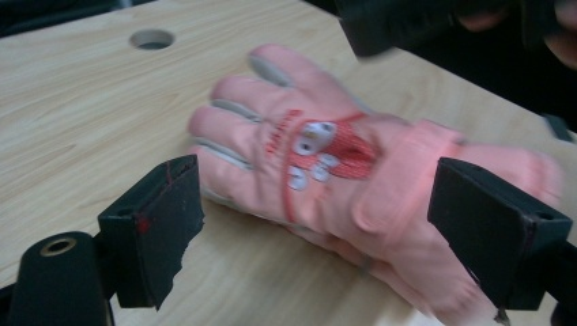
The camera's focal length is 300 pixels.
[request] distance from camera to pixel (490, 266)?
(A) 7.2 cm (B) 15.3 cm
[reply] (A) 7.2 cm
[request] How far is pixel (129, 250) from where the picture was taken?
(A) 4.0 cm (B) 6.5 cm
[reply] (B) 6.5 cm
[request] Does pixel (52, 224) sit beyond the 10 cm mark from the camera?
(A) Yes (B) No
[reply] (A) Yes
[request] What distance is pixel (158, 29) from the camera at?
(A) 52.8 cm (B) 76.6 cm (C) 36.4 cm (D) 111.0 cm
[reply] (C) 36.4 cm
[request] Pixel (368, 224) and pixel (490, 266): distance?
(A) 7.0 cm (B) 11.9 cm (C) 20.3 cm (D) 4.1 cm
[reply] (A) 7.0 cm
